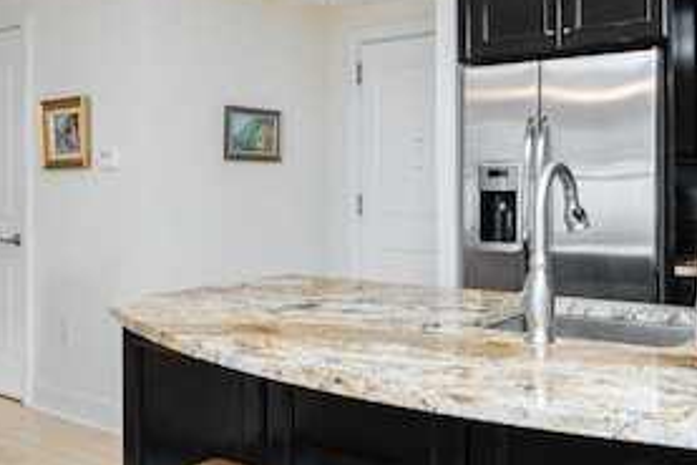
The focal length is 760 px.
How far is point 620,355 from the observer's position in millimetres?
1410

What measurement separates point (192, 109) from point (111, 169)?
1.61ft

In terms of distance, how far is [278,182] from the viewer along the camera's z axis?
183 inches

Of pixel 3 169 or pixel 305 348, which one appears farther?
pixel 3 169

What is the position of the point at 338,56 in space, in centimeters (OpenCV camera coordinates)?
(-4, -112, 487)

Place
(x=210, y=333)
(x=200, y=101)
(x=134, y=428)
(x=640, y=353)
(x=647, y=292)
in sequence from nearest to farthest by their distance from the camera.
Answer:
1. (x=640, y=353)
2. (x=210, y=333)
3. (x=134, y=428)
4. (x=647, y=292)
5. (x=200, y=101)

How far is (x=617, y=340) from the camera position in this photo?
1846 mm

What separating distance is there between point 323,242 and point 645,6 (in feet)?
8.77

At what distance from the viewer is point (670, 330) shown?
1.76 m

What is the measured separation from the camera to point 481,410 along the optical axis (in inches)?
46.3

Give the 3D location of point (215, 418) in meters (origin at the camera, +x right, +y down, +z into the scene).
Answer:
(-0.31, 0.45, 2.02)

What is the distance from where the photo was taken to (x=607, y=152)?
9.59ft

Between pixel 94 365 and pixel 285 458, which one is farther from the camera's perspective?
pixel 94 365

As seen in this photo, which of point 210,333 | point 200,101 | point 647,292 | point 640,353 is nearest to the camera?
point 640,353

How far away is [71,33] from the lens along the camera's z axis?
14.4ft

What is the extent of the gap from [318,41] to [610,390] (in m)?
3.97

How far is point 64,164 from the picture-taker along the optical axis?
14.4 ft

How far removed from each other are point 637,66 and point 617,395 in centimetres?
204

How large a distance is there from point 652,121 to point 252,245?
8.11ft

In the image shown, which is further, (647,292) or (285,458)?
(647,292)

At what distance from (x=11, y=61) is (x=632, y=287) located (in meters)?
3.78

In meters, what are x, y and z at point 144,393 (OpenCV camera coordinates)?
(-0.52, 0.42, 2.22)

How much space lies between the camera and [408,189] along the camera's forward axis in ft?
15.0
